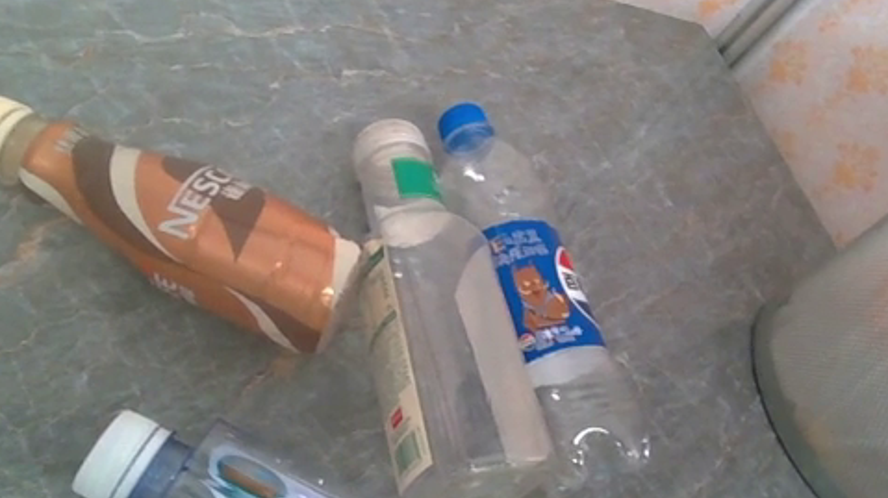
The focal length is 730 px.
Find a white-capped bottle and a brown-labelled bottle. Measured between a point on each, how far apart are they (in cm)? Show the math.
White-capped bottle: pixel (466, 426), depth: about 29.5 cm
Brown-labelled bottle: pixel (210, 237), depth: about 28.5 cm
Gap across the image: about 12.5 cm
Depth gap = 29.5 - 28.5 = 1.0 cm
Distance = sqrt(gap across the image^2 + depth gap^2) = sqrt(12.5^2 + 1.0^2) = 12.5 cm
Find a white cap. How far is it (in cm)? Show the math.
Pixel: (132, 441)
Edges: (95, 444), (142, 474)
Apparent span = sqrt((142 - 95)^2 + (474 - 444)^2) = 56 px
True span: about 1.8 cm
Depth = focal length * true span / apparent span = 730 * 1.8 / 56 = 23.5 cm
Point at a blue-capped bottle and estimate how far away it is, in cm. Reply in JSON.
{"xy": [584, 389], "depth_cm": 34.6}
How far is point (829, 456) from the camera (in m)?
0.480
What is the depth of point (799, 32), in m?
0.779
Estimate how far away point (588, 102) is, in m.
0.589
